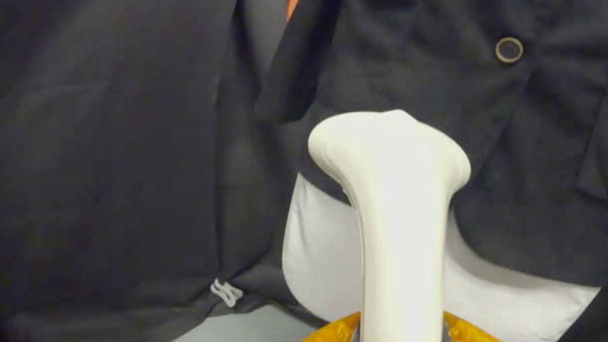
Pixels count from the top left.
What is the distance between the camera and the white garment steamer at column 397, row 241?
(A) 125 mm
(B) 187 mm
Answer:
A
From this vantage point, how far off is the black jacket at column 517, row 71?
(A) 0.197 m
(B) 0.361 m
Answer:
A
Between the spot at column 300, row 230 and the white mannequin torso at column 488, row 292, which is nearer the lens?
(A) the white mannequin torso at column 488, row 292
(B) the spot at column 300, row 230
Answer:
A
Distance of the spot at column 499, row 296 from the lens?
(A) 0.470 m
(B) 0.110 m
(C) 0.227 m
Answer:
C
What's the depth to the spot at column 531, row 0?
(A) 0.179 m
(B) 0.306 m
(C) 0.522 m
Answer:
A
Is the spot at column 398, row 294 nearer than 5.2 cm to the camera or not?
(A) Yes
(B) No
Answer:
B
